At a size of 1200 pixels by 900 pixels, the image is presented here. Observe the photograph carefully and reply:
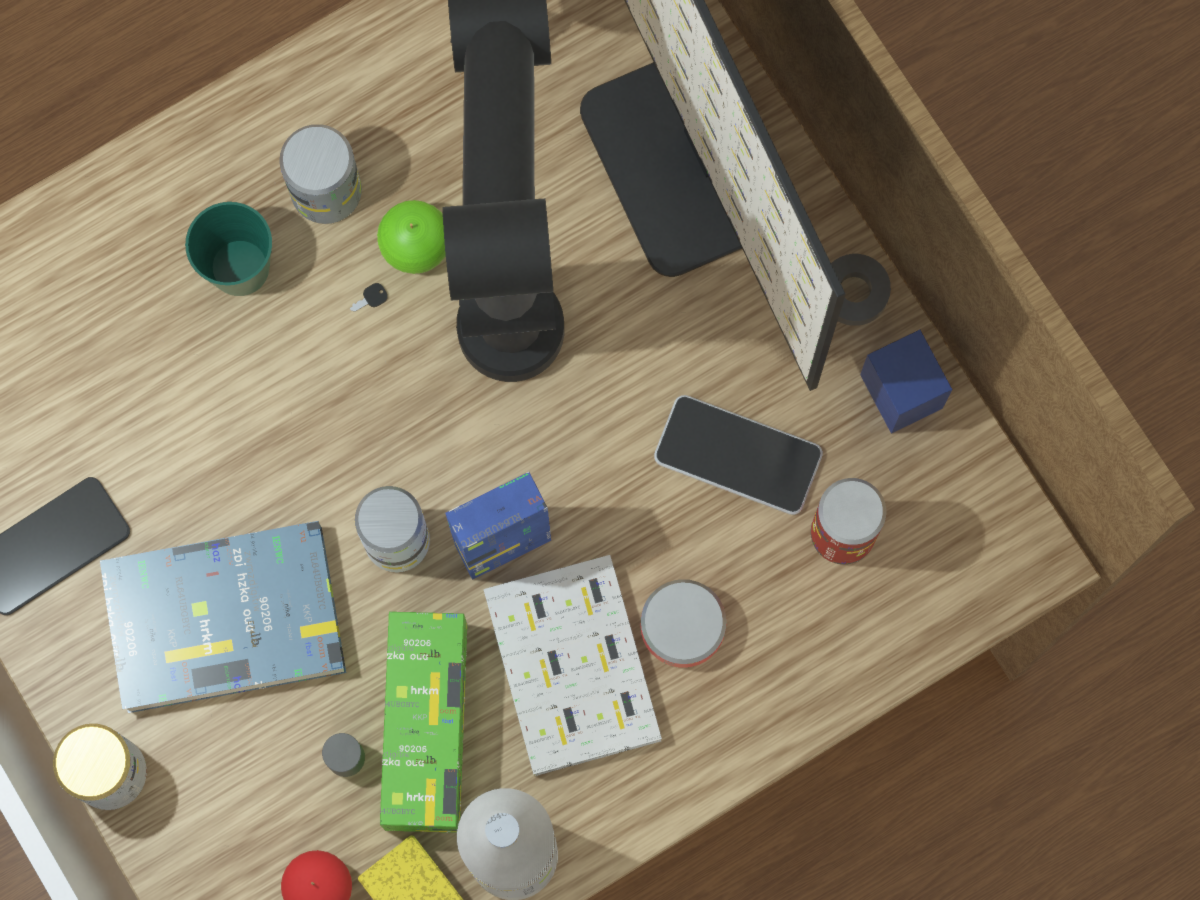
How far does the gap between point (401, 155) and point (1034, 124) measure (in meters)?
1.138

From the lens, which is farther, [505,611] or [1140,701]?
[1140,701]

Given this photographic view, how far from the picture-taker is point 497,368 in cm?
294.7

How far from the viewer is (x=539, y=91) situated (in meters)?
3.045

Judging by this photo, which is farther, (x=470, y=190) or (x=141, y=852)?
(x=141, y=852)

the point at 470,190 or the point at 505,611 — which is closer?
the point at 470,190

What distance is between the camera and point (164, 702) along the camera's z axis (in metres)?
2.896

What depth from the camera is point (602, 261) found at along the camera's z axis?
118.36 inches

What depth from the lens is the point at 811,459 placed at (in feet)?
9.691

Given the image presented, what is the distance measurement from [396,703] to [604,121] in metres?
0.649

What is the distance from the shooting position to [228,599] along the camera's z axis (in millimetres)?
2899

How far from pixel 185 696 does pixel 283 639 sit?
0.111 m

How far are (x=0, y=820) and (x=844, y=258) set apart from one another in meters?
1.380

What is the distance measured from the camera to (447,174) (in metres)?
3.026

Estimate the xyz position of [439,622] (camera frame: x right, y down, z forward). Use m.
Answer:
(-0.157, 0.169, 2.857)

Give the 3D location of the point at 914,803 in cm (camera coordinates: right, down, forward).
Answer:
(39.5, 44.4, 366.5)

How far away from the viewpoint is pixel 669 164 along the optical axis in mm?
3017
